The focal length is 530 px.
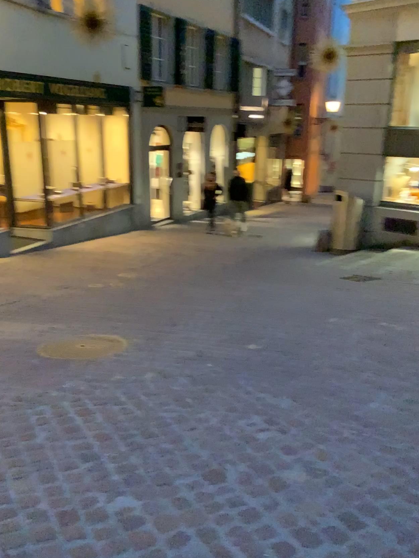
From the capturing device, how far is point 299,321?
4.75 meters

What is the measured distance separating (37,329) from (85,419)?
6.46 feet

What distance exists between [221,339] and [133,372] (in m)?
0.92

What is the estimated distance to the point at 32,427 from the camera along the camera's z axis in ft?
8.85

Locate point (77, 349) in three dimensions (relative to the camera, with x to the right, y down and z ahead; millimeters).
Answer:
(-991, 532, 3990)

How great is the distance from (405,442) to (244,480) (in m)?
0.89

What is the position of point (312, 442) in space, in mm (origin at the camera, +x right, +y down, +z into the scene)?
(501, 802, 2614)

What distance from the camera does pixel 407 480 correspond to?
2.30m

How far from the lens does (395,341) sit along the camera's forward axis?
4.19 m

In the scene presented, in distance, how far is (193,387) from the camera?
326 cm

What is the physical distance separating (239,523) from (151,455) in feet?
2.02

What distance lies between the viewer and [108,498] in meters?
2.13

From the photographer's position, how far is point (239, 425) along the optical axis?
2.79m

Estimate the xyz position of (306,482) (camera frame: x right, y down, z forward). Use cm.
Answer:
(41, 87, 226)

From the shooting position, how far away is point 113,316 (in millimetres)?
4919

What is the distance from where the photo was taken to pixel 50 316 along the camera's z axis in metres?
4.96
